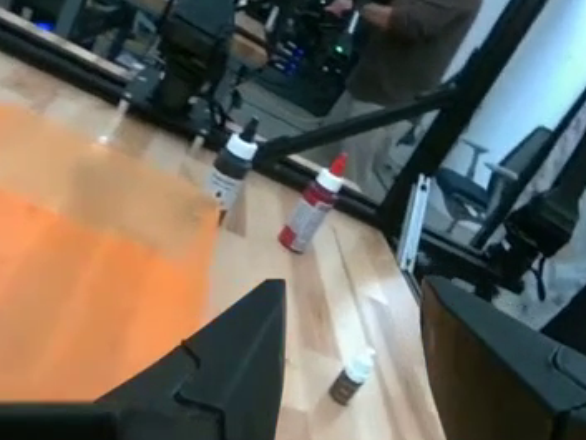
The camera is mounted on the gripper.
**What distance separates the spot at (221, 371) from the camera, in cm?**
6.8

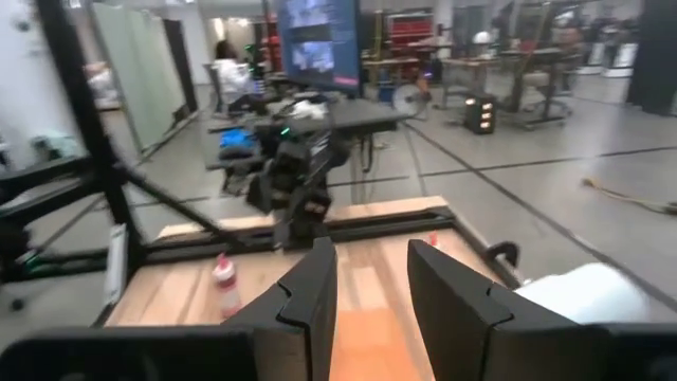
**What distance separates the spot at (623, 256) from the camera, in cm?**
203.3

